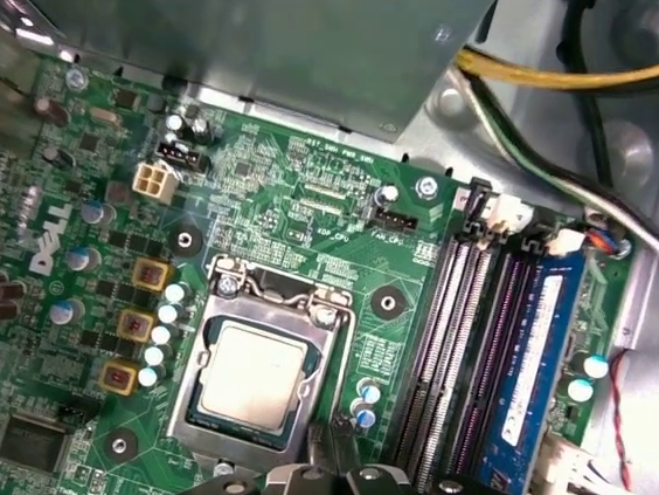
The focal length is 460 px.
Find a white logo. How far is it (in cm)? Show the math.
Location: (42, 261)
Edge pixels: (39, 273), (60, 208)
Apparent size = √((60 − 39)² + (273 − 208)²) = 68 px
Physical size ≈ 2.4 cm
Distance from the camera = focal length × physical size ÷ apparent size = 460 × 2.4 ÷ 68 = 16.2 cm
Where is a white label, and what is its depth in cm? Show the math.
Location: (552, 284)
Edge pixels: (508, 443), (555, 276)
Apparent size = √((555 − 508)² + (443 − 276)²) = 173 px
Physical size ≈ 5.4 cm
Distance from the camera = focal length × physical size ÷ apparent size = 460 × 5.4 ÷ 173 = 14.4 cm
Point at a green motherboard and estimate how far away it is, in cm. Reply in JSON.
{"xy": [276, 197], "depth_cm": 16.7}
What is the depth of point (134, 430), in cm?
16.2
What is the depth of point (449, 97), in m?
0.18
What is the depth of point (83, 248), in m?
0.16
